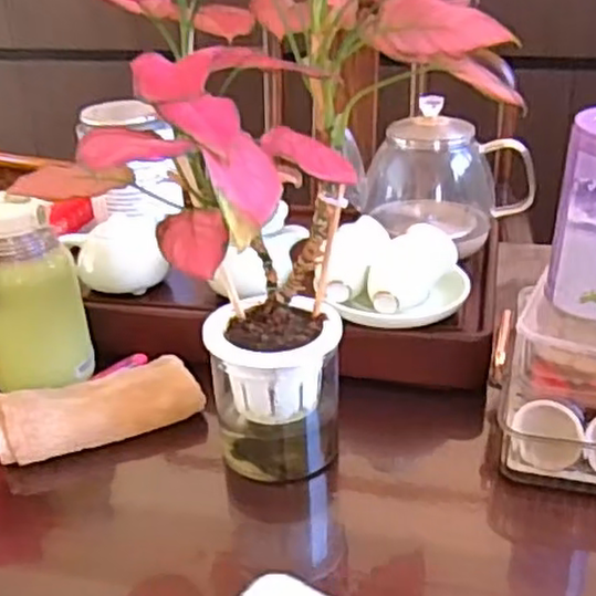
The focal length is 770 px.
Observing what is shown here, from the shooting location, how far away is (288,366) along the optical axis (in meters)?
0.580

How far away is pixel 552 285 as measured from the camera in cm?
65.1

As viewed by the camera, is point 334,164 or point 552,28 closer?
point 334,164

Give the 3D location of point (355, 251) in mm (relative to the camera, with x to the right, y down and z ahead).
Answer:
(55, -42, 729)

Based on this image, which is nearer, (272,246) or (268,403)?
(268,403)

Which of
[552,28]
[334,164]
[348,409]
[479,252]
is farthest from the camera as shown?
[552,28]

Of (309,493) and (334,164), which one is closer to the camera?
(334,164)

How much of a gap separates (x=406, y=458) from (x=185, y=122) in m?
0.441

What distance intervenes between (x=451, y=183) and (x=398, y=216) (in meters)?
0.074

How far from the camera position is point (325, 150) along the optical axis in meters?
0.529

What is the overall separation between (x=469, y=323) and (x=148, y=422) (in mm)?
316

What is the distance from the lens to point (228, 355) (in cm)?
58.2

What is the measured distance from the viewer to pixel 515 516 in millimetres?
609

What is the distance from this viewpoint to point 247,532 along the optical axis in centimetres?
66.4

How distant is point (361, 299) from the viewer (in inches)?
28.16

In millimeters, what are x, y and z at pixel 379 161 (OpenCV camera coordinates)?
(91, -147, 857)

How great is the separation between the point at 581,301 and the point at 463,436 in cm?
19.5

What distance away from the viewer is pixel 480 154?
829 millimetres

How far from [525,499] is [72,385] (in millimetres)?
414

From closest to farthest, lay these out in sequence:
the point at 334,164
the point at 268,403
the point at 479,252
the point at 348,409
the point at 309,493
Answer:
the point at 334,164 < the point at 268,403 < the point at 309,493 < the point at 348,409 < the point at 479,252

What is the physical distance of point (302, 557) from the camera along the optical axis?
652 millimetres

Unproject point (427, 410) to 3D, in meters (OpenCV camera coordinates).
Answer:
(0.131, 0.115, 0.761)

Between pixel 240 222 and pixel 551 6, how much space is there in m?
1.826
